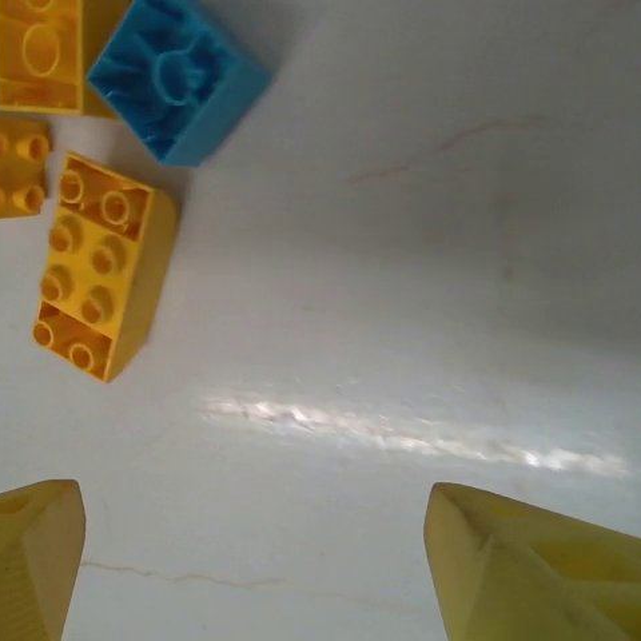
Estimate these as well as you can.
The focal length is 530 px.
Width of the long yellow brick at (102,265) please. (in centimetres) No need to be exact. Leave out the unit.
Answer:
4
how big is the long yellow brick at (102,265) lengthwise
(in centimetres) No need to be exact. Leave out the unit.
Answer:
6
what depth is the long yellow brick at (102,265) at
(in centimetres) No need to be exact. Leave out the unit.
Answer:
15
